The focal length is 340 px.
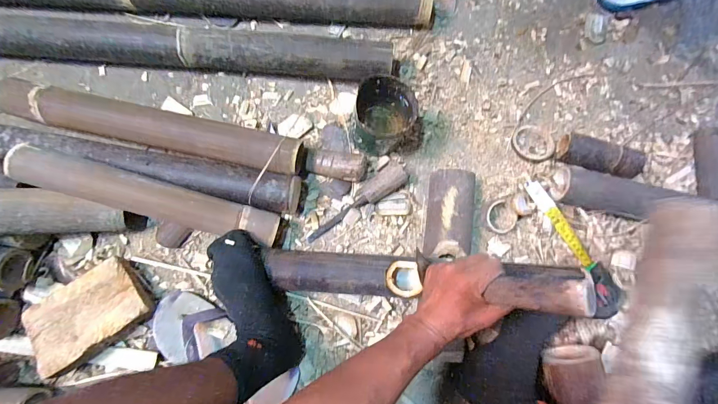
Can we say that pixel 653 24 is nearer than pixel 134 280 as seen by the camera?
No

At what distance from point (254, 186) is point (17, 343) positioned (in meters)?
0.47

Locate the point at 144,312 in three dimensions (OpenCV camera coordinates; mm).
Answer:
(-337, 174, 537)

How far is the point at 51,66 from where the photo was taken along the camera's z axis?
62.8cm

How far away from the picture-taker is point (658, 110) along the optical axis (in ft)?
2.16

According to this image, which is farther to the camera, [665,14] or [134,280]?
[665,14]

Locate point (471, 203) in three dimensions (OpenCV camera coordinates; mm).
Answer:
(195, 2, 596)

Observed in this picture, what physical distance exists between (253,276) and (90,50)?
50.0cm

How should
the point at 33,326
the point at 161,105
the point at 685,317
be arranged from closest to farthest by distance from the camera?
the point at 685,317
the point at 33,326
the point at 161,105

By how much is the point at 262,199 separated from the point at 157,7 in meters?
0.42

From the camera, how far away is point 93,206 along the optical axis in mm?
523

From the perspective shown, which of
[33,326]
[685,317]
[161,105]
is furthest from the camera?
[161,105]

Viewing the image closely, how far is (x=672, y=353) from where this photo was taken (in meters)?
0.26

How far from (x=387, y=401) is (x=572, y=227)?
45.2 centimetres

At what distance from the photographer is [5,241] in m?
0.51

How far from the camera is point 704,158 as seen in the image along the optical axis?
24.67 inches

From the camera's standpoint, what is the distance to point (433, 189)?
1.940 feet

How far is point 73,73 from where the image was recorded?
633 millimetres

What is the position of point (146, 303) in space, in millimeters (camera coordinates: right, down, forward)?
(-343, 163, 553)

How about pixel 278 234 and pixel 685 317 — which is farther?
pixel 278 234

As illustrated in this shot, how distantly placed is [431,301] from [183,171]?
0.43 m

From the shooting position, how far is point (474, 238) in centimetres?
61.3

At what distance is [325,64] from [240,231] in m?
0.32
